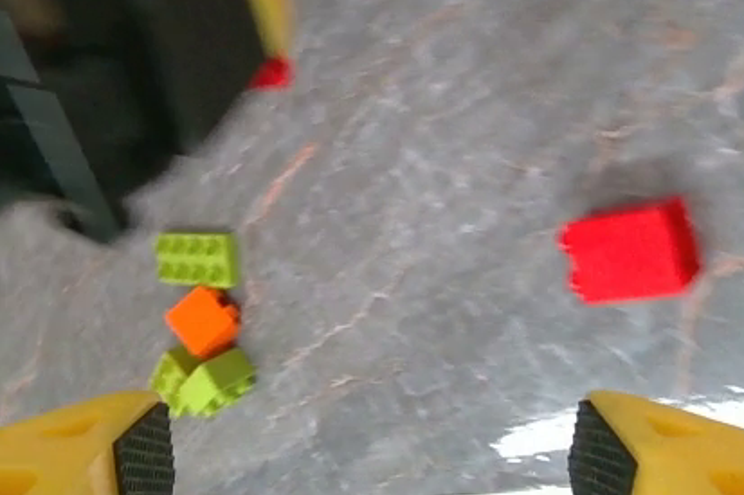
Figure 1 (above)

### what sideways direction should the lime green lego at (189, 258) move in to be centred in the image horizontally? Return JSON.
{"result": "right"}

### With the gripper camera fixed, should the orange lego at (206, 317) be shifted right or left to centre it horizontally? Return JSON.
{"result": "right"}

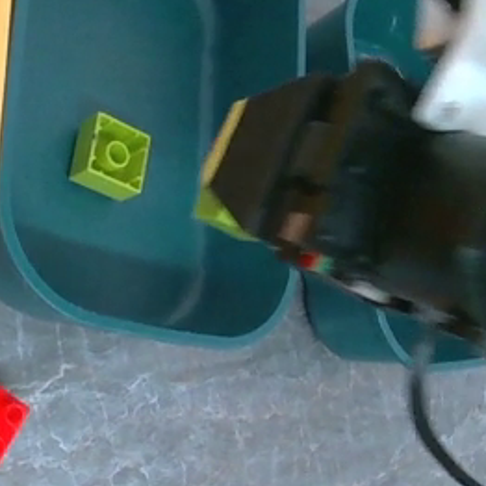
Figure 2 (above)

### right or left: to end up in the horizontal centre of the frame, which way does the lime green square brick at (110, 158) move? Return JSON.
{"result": "right"}

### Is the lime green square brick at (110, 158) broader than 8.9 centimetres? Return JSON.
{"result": false}

